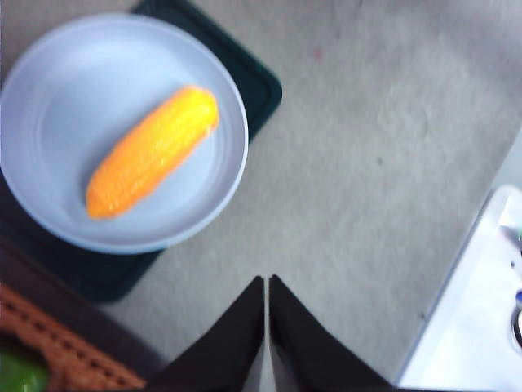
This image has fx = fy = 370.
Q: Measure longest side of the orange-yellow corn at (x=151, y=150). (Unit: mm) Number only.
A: 147
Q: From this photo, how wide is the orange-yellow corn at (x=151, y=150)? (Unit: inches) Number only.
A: 2.0
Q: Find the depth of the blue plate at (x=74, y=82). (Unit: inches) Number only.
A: 13.3
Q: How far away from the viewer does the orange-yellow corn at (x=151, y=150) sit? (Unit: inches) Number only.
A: 12.0
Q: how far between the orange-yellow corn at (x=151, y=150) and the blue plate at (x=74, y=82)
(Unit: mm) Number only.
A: 108
